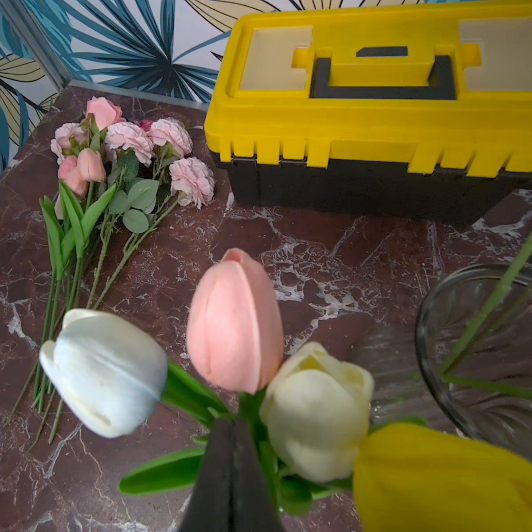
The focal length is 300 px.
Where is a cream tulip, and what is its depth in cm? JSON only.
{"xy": [315, 410], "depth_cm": 8.6}
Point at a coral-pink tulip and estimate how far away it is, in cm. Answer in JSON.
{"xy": [236, 322], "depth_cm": 9.5}
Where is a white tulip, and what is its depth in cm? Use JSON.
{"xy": [104, 368], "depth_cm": 9.7}
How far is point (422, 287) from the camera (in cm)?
38.8
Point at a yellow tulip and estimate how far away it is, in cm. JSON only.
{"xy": [454, 483], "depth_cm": 6.5}
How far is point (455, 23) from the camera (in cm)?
30.5
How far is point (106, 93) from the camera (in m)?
0.63
